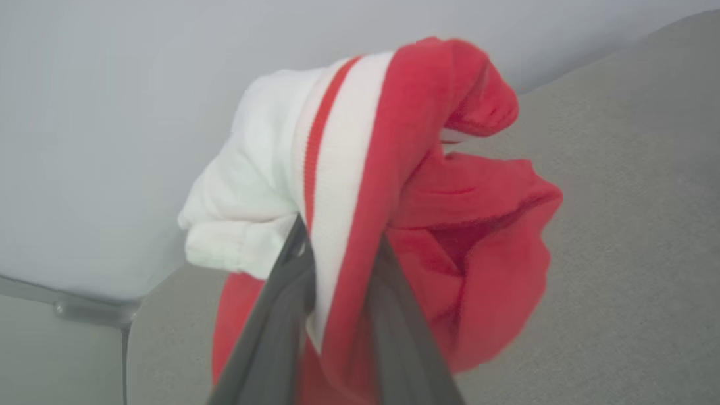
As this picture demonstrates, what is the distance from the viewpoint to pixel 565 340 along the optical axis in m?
0.311

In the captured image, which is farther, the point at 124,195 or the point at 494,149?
the point at 124,195

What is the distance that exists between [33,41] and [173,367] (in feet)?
1.261

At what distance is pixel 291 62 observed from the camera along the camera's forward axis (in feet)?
1.436

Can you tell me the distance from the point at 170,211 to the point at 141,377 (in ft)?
0.962

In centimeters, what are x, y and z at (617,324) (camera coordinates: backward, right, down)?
(-31.1, 24.7, 11.7)

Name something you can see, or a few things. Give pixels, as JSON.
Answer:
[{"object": "shirt", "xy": [457, 226]}]

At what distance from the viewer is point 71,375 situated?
579 mm

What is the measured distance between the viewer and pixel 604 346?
11.99 inches

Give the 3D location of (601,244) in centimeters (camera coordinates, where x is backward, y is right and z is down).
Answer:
(-34.8, 25.9, 4.5)

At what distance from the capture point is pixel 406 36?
0.472 m

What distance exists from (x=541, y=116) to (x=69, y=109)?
0.620m

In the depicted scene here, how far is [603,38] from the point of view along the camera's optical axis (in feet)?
2.134

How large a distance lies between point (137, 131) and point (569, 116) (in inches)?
23.63

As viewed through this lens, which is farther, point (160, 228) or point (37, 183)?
point (160, 228)

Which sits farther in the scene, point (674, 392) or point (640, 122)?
point (640, 122)

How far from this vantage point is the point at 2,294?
51.1 centimetres

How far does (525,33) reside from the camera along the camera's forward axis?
558mm
